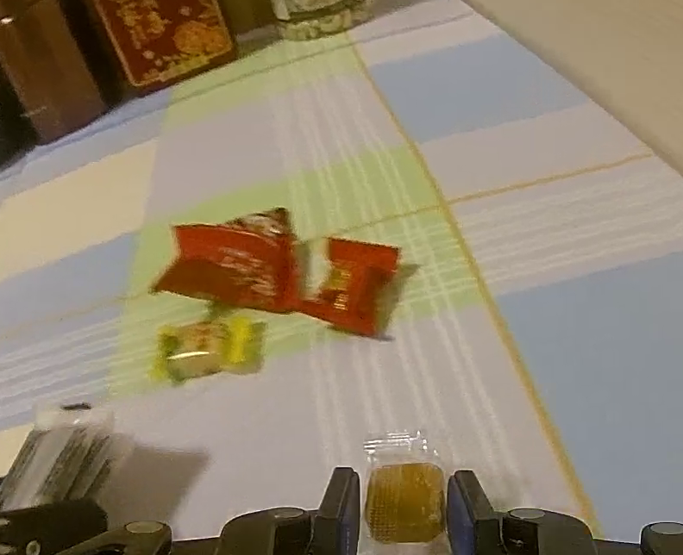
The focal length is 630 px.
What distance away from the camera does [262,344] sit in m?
0.281

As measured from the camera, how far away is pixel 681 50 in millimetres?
263

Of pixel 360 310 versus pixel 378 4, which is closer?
pixel 360 310

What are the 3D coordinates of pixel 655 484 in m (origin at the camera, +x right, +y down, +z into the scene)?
(0.098, 0.064, 0.178)

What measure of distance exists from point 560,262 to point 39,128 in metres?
0.542

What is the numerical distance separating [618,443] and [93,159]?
476mm

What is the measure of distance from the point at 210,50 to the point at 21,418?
419 millimetres

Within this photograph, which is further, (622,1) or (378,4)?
(378,4)

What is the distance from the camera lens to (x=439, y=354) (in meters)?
0.248

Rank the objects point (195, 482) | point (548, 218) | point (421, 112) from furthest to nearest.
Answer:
point (421, 112)
point (548, 218)
point (195, 482)

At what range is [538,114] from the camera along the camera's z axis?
37.5 cm

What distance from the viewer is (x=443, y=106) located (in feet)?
1.349

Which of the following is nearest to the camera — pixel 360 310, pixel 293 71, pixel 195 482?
pixel 195 482

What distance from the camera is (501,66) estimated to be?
440 mm

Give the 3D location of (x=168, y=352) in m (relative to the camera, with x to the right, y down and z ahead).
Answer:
(-0.078, 0.033, 0.281)

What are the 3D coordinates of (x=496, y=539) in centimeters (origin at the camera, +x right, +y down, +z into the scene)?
(2.4, 4.1, 9.2)

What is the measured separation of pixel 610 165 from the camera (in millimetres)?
314

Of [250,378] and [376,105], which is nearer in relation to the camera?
[250,378]

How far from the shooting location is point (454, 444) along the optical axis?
0.214 m

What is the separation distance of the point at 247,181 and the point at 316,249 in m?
0.105

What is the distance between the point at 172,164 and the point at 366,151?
0.157 metres

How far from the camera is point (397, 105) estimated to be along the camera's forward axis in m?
0.431

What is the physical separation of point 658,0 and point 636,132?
90 mm
